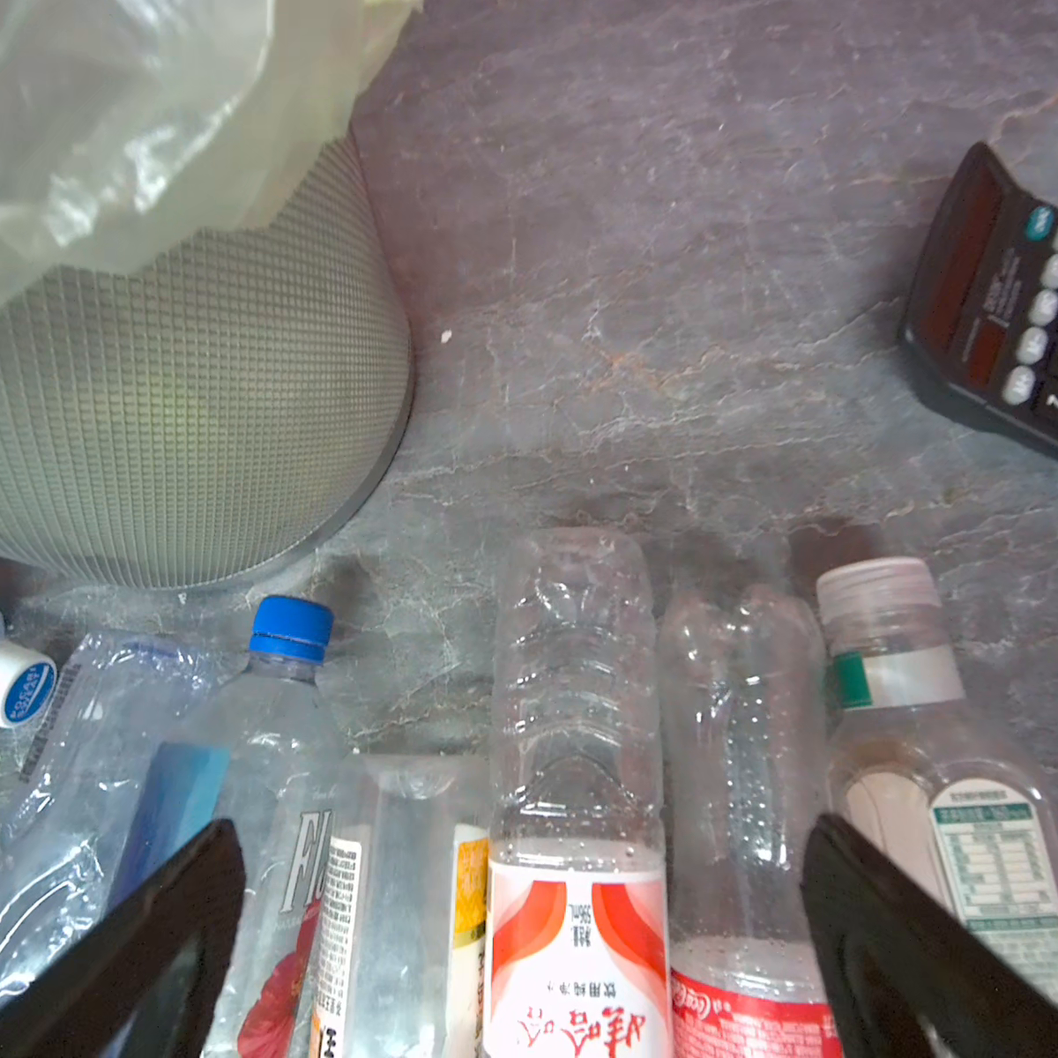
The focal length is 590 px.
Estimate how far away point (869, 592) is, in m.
0.226
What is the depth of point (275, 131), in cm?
10.0
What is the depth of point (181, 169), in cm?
8.8
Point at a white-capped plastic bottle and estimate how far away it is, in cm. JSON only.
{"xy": [575, 942], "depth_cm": 17.9}
